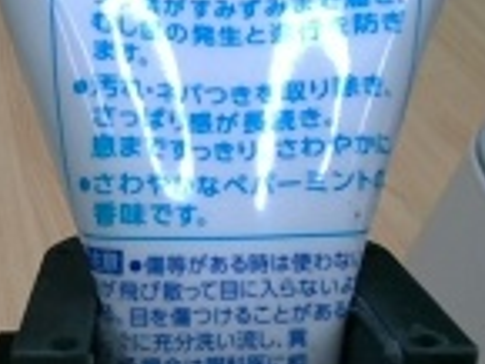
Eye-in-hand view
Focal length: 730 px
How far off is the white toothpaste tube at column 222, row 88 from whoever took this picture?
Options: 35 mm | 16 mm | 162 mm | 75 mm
75 mm
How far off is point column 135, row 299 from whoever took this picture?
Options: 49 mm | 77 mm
77 mm
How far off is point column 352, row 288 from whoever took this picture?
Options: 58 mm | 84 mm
84 mm
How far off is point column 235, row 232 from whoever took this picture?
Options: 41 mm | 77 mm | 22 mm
77 mm
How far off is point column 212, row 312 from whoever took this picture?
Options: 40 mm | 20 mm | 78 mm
78 mm
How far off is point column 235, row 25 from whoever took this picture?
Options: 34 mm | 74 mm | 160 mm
74 mm
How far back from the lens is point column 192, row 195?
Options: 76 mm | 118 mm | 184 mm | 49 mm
76 mm
